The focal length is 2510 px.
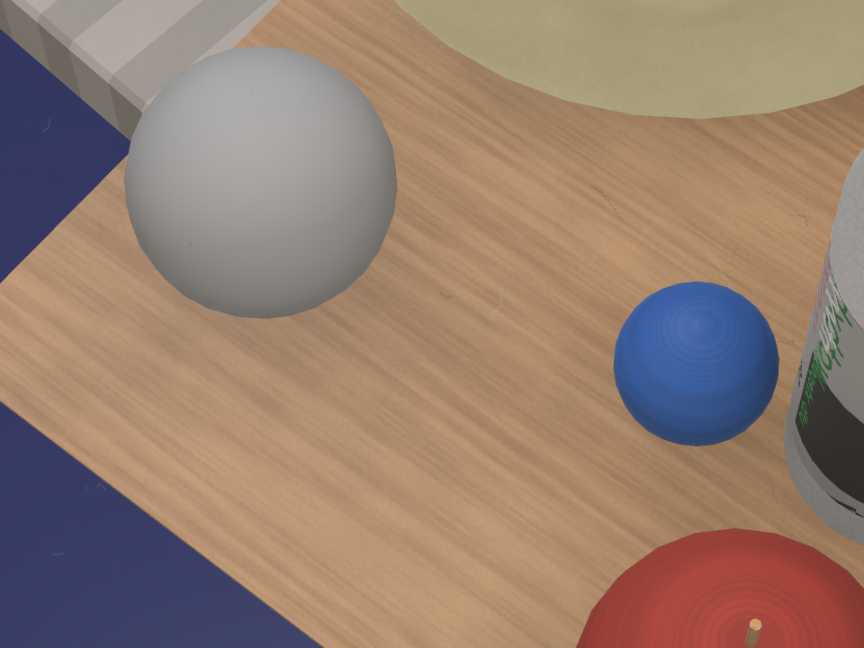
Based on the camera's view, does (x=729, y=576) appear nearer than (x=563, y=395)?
Yes

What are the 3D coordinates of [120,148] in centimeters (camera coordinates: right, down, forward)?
(-19.9, -11.2, 160.0)

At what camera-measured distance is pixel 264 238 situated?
1.922ft

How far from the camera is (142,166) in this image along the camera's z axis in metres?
0.596

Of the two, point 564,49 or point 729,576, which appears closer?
point 729,576

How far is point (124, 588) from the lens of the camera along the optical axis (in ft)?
4.788

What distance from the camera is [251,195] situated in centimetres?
58.3

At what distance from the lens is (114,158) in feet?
5.236

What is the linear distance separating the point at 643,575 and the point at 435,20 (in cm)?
18.2

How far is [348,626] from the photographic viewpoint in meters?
0.597

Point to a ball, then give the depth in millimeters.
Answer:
[260, 182], 582 millimeters

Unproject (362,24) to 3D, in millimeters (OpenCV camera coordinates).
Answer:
(-19, -81, 677)

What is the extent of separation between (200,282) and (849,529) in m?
0.166

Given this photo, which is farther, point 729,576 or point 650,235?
point 650,235

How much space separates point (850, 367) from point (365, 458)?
133mm

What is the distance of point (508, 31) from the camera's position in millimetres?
658

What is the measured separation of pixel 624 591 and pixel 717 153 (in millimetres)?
157

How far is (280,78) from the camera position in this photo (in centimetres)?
59.3
